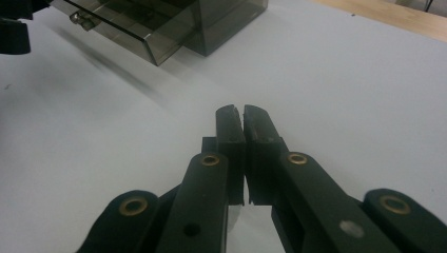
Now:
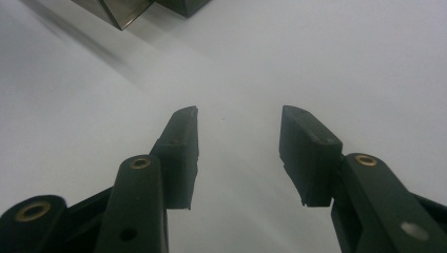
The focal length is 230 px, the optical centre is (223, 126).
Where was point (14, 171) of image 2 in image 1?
[67, 174]
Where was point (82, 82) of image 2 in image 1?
[121, 106]
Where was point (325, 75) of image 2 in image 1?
[318, 101]
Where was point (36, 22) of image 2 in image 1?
[84, 60]
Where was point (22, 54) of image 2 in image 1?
[73, 84]
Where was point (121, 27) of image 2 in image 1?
[157, 64]
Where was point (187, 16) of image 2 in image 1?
[205, 55]
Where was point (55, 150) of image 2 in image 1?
[100, 158]
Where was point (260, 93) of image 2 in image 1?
hidden
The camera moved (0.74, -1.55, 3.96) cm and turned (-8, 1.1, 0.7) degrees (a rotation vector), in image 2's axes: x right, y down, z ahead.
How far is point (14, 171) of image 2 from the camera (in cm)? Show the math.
In image 1: (67, 174)
Lens distortion: small
Without the rotation = (67, 174) rotated by (8, -1.1, -0.7) degrees = (64, 144)
Parallax in x = 64 − 14 = 50 px
Pixels from centre = 64 − 223 = -159 px
Depth = (focal length × move right − pixels from centre × move ahead) / parallax = (230 × 0.74 − (-159) × 3.96) / 50 = (170.2 − (-629.64)) / 50 = 799.84 / 50 = 16.0 cm
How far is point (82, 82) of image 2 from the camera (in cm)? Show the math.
In image 1: (121, 106)
Lens distortion: small
Without the rotation = (121, 106) rotated by (8, -1.1, -0.7) degrees = (113, 74)
Parallax in x = 113 − 82 = 31 px
Pixels from centre = 113 − 223 = -110 px
Depth = (focal length × move right − pixels from centre × move ahead) / parallax = (230 × 0.74 − (-110) × 3.96) / 31 = (170.2 − (-435.6)) / 31 = 605.8 / 31 = 19.5 cm
